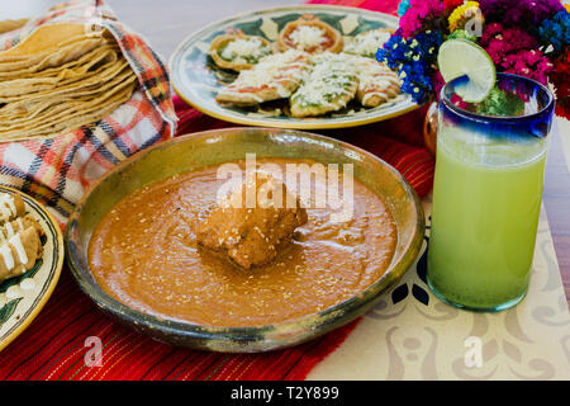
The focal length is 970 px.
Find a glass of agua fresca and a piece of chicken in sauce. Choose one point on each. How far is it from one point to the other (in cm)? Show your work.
Glass of agua fresca: at (488, 193), depth ≈ 64.5 cm
Piece of chicken in sauce: at (252, 221), depth ≈ 69.3 cm
Offset across the image ≈ 16.0 cm
Depth offset = 69.3 − 64.5 = 4.8 cm
Distance = √(offset across the image² + depth offset²) = √(16.0² + 4.8²) = 16.7 cm
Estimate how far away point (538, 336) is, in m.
0.662
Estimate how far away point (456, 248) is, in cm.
67.3
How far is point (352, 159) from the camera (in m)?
0.762
